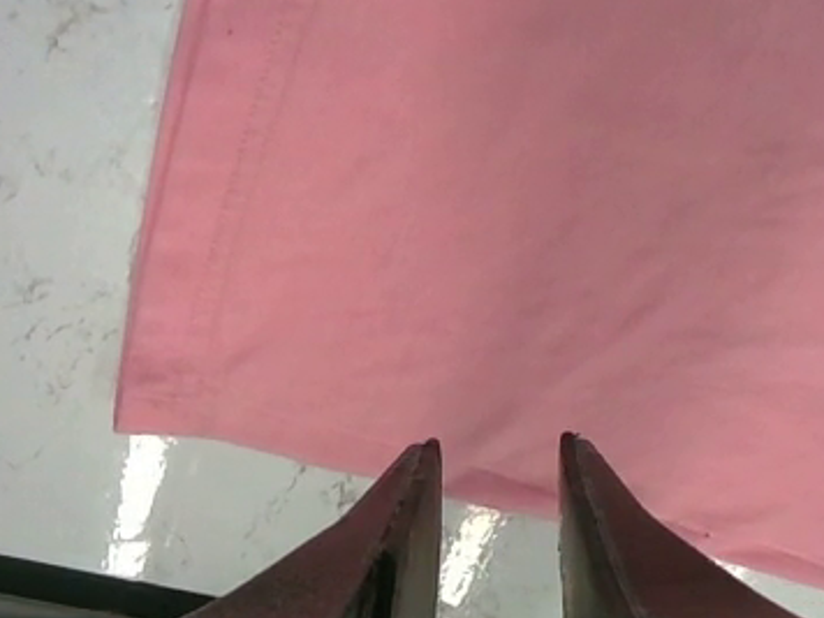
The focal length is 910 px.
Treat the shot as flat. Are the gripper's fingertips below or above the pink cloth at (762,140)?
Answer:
below
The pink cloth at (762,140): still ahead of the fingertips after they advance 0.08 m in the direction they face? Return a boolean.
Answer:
true
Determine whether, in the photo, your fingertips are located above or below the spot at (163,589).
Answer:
above
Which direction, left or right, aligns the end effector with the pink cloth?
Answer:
right
